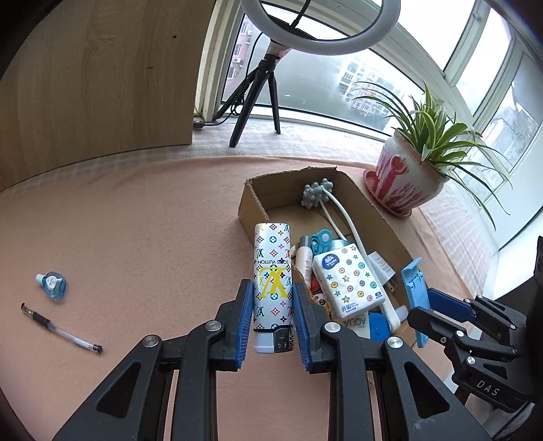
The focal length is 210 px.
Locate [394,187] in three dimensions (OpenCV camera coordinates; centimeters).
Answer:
(24.0, -8.5, 35.3)

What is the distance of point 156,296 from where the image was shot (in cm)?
18.5

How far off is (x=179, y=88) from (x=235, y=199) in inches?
8.56

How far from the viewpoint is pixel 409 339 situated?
0.182m

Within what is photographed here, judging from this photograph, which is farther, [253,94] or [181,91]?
[253,94]

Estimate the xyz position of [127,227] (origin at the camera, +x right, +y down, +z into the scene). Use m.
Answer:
(-0.183, -0.005, 0.216)

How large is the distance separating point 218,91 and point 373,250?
1.448 ft

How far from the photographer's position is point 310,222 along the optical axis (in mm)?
301

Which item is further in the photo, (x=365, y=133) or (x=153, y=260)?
(x=365, y=133)

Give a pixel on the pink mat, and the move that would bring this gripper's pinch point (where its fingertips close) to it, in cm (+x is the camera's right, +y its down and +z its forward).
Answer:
[135,221], offset (-17.4, -4.8, 9.4)

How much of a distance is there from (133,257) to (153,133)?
0.752 ft

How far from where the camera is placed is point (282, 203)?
0.977 feet

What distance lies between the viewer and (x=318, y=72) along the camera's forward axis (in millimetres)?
441

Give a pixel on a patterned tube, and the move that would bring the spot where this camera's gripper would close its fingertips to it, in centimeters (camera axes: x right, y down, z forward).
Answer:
(272,281), offset (0.0, -0.7, -1.7)

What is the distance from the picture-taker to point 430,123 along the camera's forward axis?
213 millimetres

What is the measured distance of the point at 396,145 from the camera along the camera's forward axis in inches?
12.71

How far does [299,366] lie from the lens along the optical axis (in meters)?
0.185

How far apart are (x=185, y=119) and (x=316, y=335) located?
371 mm

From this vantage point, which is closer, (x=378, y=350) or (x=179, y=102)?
(x=378, y=350)
